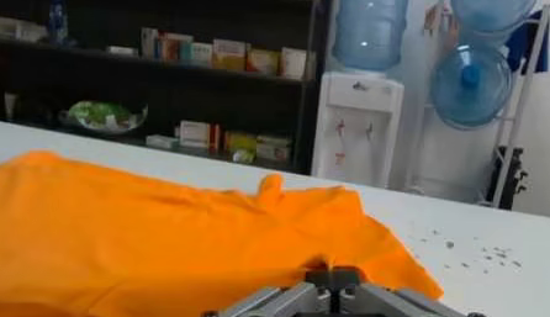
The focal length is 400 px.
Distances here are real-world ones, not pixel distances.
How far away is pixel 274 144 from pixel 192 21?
67.8cm

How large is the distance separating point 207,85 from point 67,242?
64.25 inches

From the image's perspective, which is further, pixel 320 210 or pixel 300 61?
pixel 300 61

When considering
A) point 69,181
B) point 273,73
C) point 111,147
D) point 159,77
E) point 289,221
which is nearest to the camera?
point 289,221

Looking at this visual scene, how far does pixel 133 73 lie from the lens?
204.5 cm

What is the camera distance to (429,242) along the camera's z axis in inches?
17.24

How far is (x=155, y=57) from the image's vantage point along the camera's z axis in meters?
1.942

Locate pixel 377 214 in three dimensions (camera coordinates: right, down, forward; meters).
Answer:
(0.131, 0.070, 0.500)

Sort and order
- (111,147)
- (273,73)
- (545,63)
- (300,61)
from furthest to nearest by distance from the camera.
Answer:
1. (273,73)
2. (300,61)
3. (545,63)
4. (111,147)

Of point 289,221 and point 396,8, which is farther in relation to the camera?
point 396,8

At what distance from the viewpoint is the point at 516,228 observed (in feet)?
1.604

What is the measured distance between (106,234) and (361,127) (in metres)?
1.202

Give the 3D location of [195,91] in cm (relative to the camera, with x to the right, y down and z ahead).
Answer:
(-37.3, -31.4, 198.3)

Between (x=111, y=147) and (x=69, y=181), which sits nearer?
(x=69, y=181)

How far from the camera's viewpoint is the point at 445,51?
1.406 meters

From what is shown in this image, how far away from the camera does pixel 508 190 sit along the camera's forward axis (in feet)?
5.340

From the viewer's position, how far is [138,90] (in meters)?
2.063

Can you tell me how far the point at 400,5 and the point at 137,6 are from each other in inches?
48.01

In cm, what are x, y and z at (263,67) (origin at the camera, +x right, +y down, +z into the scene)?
(-4.6, -39.3, 178.5)

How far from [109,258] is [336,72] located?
1293 millimetres

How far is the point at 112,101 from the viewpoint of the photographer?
2115mm

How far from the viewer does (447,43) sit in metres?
1.420

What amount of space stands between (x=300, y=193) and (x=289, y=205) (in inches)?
1.48
